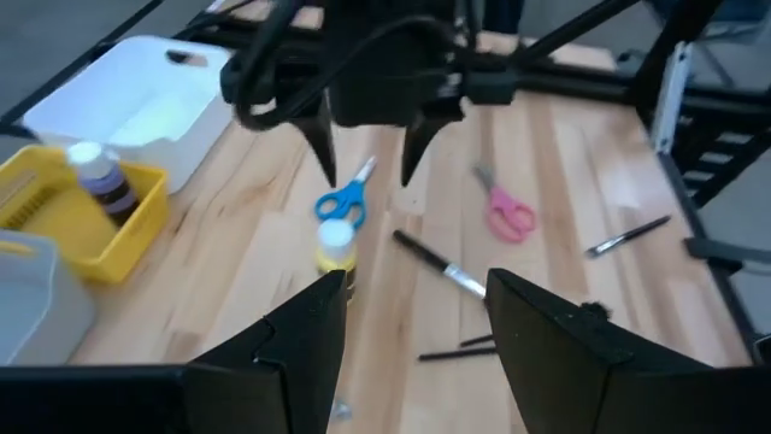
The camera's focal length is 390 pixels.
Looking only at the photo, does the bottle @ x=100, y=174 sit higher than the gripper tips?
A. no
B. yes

B

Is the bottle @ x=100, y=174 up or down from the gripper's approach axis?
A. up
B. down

B

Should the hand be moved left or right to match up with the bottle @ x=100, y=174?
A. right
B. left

B

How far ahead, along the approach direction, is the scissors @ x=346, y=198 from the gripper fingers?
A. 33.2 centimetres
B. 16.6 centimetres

A

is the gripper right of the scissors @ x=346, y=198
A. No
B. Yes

B

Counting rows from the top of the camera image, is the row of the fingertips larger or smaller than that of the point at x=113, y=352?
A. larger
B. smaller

B

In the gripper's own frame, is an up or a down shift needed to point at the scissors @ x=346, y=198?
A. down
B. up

A

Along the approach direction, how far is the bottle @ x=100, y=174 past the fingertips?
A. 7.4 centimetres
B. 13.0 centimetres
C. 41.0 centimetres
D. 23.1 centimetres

D

